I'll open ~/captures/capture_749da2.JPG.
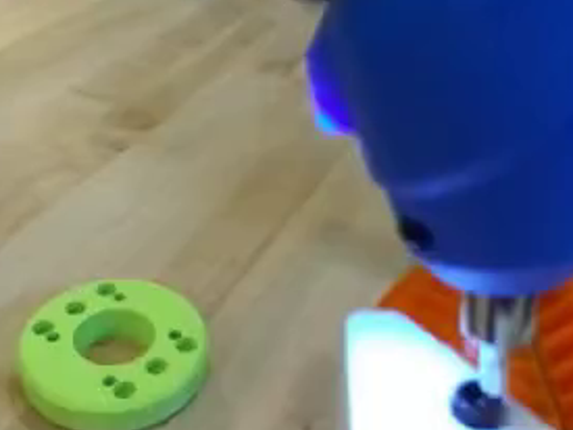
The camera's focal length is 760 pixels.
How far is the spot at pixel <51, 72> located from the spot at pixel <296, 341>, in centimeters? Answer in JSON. {"result_cm": 35.9}
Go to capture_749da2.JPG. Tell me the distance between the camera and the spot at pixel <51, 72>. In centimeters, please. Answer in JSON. {"result_cm": 63.5}
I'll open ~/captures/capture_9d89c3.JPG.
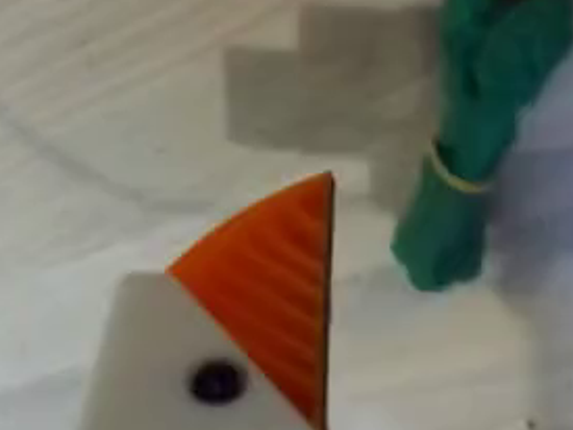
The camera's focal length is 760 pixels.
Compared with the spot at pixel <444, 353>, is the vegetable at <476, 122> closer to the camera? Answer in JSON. {"result": true}
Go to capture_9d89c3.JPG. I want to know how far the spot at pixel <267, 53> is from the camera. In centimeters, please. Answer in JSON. {"result_cm": 22.1}
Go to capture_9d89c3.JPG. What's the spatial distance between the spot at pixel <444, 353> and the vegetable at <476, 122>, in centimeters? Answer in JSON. {"result_cm": 10.2}
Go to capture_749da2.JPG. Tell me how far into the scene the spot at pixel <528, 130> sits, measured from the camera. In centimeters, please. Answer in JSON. {"result_cm": 10.8}
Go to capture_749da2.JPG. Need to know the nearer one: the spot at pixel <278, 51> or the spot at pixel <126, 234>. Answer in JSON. {"result": "spot at pixel <126, 234>"}
